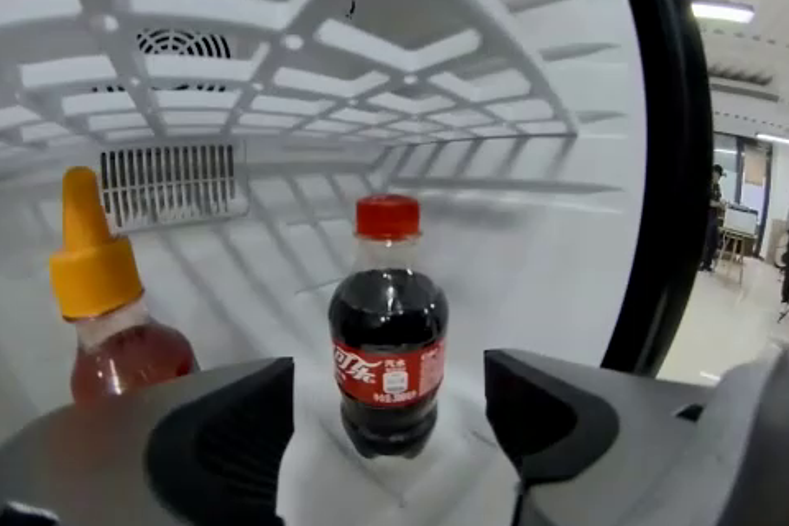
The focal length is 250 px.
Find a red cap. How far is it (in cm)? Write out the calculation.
Pixel: (385, 217)
Endpoints: (357, 216), (419, 216)
Size in the image = 419 - 357 = 62 px
Actual size ≈ 2.7 cm
Depth = focal length × actual size / size in the image = 250 × 2.7 / 62 = 10.9 cm
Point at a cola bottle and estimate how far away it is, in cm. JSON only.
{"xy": [388, 313], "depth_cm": 10.2}
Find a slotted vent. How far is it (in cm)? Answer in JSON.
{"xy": [179, 181], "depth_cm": 13.3}
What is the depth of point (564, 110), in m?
0.09
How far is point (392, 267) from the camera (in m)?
0.11
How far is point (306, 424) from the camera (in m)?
0.15
